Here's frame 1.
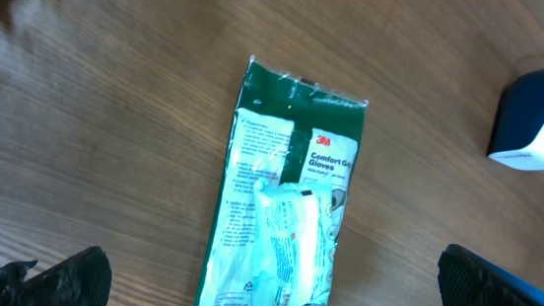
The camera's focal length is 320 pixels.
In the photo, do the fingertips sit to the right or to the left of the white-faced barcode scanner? left
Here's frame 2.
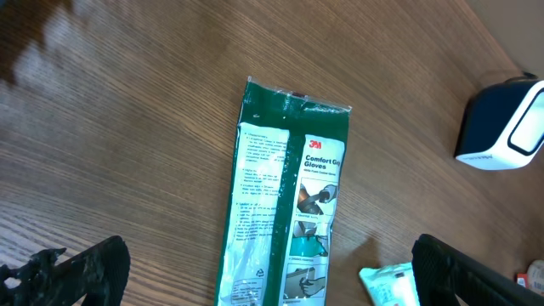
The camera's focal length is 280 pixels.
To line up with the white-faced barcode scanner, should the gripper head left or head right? right
